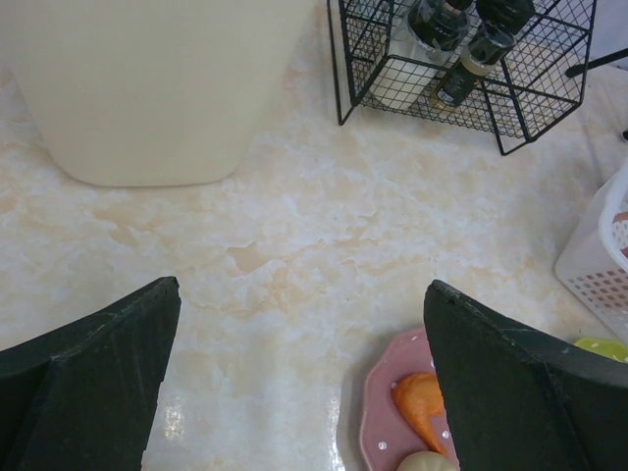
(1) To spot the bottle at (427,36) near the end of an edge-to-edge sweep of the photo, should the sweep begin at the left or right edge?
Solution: left
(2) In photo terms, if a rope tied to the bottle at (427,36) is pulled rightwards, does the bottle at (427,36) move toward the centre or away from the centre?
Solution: away from the centre
